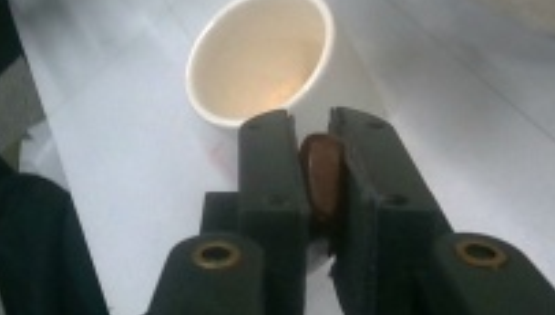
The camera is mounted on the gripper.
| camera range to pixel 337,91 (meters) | 0.213 |
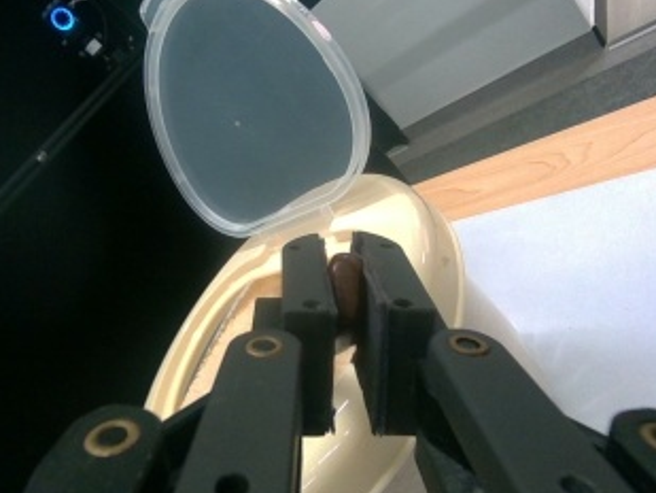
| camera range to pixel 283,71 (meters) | 0.210 |
